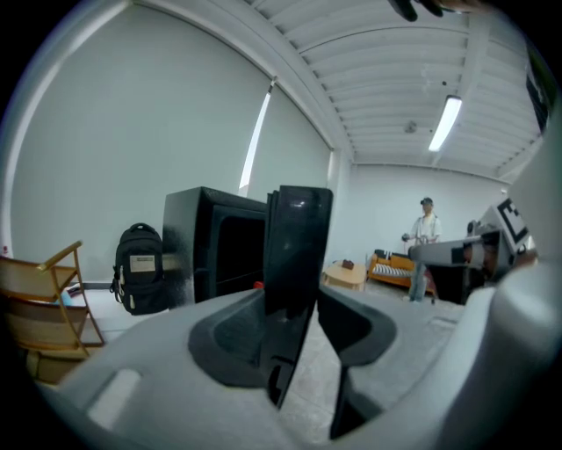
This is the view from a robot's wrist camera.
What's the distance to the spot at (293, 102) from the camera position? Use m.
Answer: I'd say 1.36 meters.
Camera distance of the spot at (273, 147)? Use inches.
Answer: Roughly 50 inches from the viewpoint.
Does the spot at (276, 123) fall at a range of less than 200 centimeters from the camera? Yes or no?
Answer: yes
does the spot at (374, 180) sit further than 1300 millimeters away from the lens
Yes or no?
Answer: yes
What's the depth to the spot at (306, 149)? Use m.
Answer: Somewhere near 1.73 meters.
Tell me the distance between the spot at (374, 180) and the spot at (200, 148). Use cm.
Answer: They're about 352 centimeters apart.
